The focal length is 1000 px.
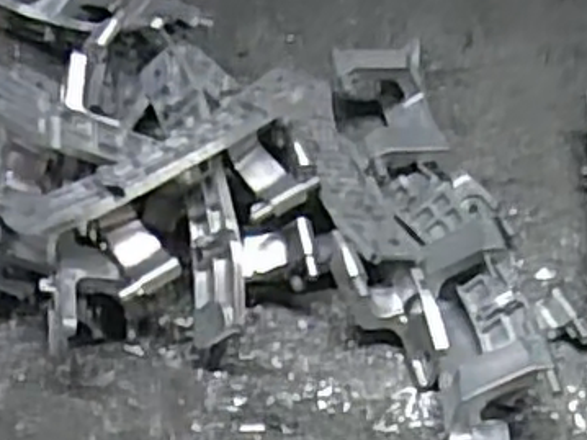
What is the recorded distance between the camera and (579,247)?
52.2 centimetres

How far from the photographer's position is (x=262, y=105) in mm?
483

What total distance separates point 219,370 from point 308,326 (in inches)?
1.97

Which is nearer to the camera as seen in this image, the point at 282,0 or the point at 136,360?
the point at 136,360

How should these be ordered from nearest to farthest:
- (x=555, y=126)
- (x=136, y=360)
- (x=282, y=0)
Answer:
(x=136, y=360) < (x=555, y=126) < (x=282, y=0)

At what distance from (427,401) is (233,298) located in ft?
0.336

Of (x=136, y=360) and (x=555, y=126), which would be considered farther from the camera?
(x=555, y=126)

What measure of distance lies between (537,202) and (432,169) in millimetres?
67

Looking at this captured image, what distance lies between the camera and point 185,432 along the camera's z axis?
0.444 m

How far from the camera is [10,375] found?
0.471 m

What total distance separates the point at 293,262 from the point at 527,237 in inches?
5.36

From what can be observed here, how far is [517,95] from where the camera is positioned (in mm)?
609

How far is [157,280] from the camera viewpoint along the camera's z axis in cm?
45.1

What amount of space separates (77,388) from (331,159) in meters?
0.167

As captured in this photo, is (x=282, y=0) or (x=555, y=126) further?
(x=282, y=0)

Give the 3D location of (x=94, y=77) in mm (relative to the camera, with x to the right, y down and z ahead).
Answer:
(-103, -73, 536)

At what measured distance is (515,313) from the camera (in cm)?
45.7

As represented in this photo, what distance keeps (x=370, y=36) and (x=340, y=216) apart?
20.9 centimetres

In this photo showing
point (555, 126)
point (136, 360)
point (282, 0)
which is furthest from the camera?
point (282, 0)

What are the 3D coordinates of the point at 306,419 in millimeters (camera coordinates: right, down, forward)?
(6, 91, 453)

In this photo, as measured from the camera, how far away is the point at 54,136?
1.528ft

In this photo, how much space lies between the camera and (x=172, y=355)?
48.2cm

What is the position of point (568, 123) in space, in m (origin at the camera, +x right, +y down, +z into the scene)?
(0.163, -0.058, 0.590)
